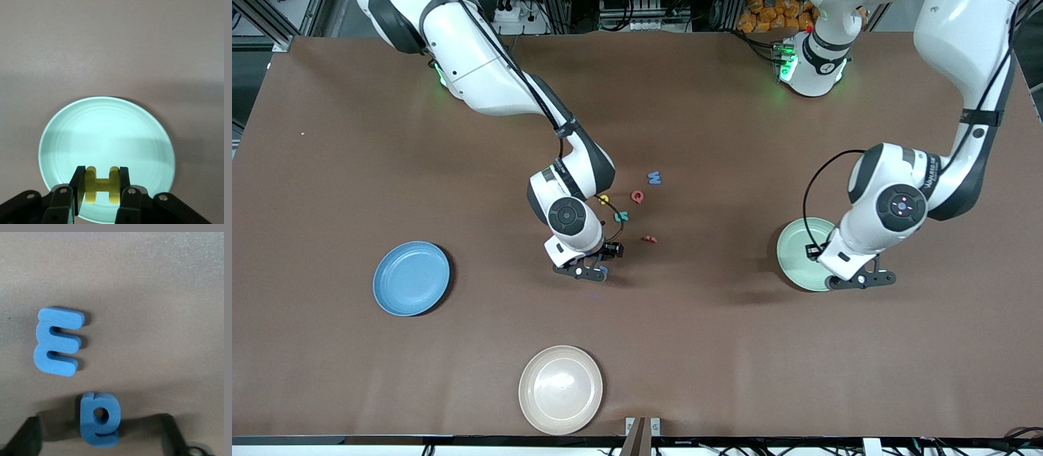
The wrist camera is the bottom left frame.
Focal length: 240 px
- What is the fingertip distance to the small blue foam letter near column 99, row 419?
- 2.0 cm in a straight line.
